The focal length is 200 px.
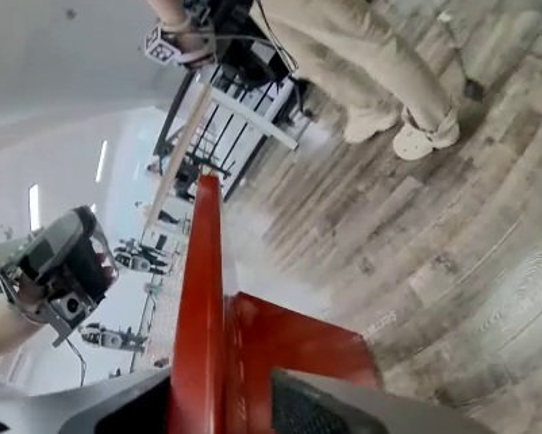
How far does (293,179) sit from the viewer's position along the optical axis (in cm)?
141.5

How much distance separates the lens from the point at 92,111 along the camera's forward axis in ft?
7.01

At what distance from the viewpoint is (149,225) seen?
1.55 m

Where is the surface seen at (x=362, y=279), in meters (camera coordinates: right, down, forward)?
(0.335, 0.206, 0.709)

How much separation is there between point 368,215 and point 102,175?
6.00 metres

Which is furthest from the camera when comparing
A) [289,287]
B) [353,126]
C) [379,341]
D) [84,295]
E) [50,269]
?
[353,126]

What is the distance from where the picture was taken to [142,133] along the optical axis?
192.52 inches

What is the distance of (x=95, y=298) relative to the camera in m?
0.18

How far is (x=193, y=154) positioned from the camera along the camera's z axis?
2.17 metres

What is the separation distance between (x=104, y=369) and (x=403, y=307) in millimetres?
5447

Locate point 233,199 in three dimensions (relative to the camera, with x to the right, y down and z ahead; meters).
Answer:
(-0.411, -0.202, 2.289)

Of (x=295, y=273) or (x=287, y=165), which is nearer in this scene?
(x=295, y=273)

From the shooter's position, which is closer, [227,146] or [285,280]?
[285,280]

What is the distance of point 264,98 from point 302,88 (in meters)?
0.73

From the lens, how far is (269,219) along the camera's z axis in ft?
4.71

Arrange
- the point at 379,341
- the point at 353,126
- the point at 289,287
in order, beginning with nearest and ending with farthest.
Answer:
the point at 379,341
the point at 289,287
the point at 353,126

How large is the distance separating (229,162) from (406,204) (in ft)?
7.13

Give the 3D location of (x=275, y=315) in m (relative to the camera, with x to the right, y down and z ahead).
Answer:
(0.013, 0.184, 0.361)

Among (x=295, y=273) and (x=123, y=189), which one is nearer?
(x=295, y=273)

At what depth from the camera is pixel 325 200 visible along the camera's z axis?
1076 millimetres

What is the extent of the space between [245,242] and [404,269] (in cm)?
117.3

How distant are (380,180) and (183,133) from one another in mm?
1198

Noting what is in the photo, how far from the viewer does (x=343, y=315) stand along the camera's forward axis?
2.254 feet
